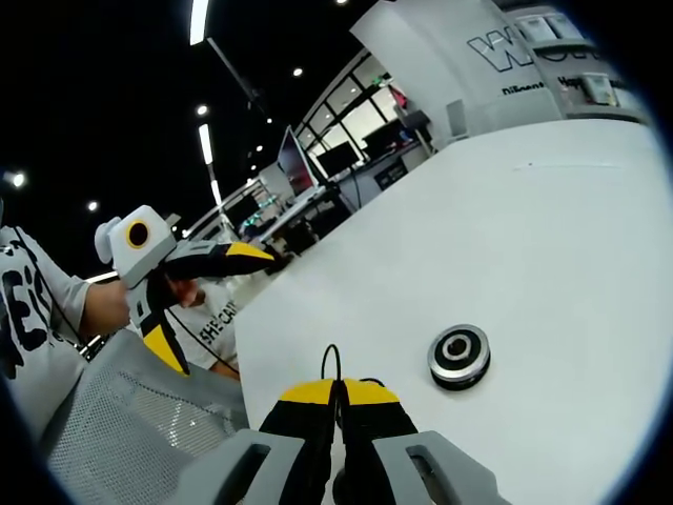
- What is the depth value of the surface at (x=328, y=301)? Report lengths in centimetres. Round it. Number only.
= 31
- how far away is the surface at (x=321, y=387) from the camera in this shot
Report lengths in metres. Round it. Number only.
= 0.09
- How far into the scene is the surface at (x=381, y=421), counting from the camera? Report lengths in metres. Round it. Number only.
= 0.06
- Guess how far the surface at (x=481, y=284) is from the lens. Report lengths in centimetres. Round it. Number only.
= 17
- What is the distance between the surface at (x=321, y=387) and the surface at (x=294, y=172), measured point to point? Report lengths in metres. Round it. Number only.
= 0.81
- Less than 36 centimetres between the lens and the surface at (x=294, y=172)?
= No.
